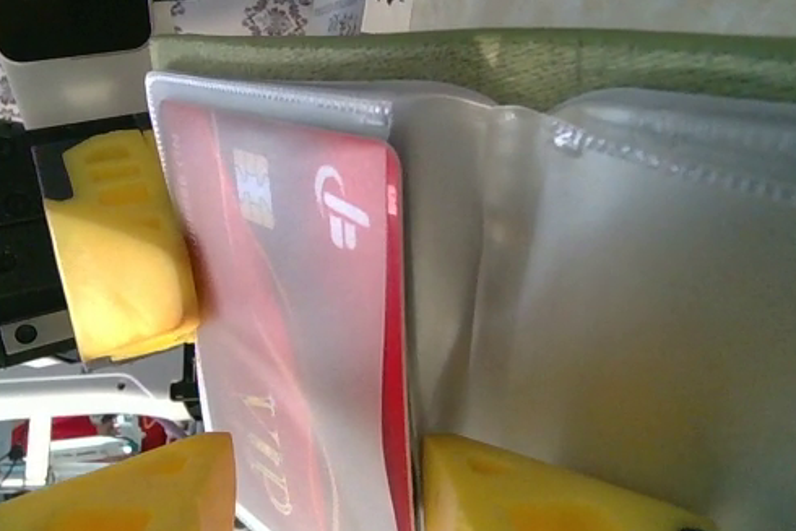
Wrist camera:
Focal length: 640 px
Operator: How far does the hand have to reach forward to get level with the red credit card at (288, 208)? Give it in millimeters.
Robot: 17 mm
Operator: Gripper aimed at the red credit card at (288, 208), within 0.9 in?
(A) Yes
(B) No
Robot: (B)
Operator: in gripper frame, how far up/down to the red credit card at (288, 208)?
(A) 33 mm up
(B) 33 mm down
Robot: (A)
